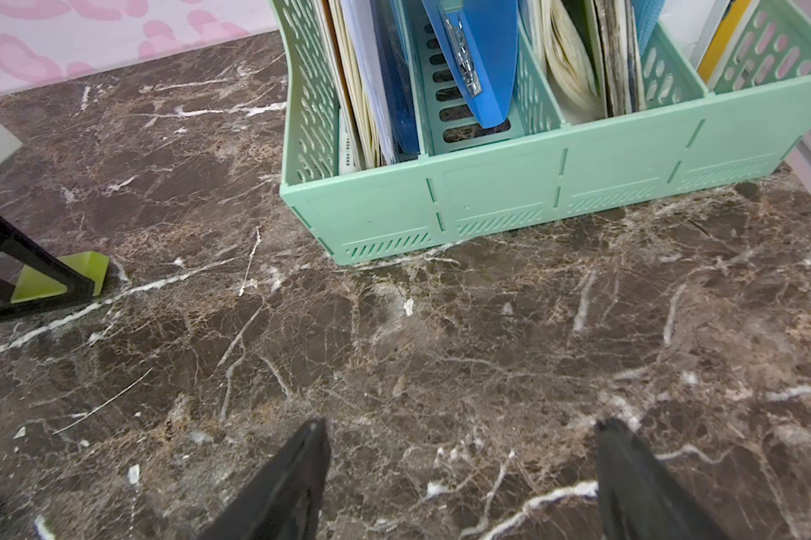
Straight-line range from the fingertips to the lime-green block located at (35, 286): 36 centimeters.
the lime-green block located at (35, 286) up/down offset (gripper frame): Down by 8 centimeters.
